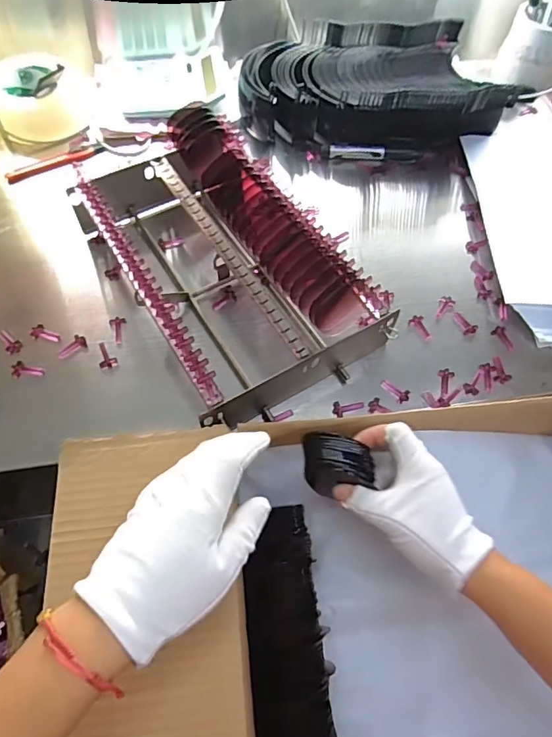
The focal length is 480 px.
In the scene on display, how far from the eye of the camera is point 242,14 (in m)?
0.811

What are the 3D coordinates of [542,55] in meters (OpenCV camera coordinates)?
(0.395, -0.462, 0.717)

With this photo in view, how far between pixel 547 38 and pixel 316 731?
35.23 inches

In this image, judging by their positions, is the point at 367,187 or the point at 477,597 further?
the point at 367,187

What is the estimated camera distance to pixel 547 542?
1.401 feet

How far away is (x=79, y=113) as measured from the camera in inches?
25.69

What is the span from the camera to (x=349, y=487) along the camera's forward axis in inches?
14.37

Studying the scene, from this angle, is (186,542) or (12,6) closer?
(186,542)

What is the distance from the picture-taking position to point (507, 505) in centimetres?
43.7

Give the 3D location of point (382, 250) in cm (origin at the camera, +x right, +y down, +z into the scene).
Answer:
(12.8, -14.1, 57.7)

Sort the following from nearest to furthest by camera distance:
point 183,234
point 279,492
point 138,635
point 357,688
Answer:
point 138,635
point 357,688
point 279,492
point 183,234

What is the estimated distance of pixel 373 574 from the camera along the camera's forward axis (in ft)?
1.292

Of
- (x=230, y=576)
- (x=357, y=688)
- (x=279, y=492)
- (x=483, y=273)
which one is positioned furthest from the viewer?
(x=483, y=273)

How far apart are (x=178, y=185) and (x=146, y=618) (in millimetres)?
428

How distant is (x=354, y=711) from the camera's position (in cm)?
35.7

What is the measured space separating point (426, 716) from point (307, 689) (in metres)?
0.097

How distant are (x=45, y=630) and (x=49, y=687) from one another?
2.8 cm

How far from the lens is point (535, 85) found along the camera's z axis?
0.762 metres

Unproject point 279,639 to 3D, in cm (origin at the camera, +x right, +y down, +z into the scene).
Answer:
(0.3, 20.1, 34.8)

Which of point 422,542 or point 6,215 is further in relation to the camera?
point 6,215

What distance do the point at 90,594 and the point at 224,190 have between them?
0.486m

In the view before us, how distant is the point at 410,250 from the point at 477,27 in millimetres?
508

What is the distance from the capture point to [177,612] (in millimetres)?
255
